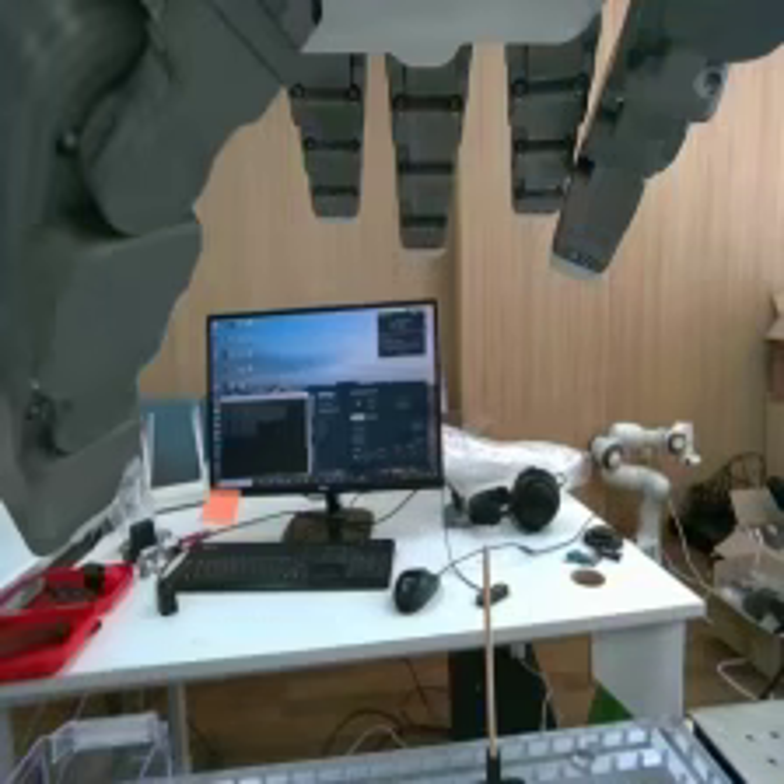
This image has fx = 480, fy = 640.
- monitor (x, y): (327, 400)
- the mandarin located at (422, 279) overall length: can't see any mandarin
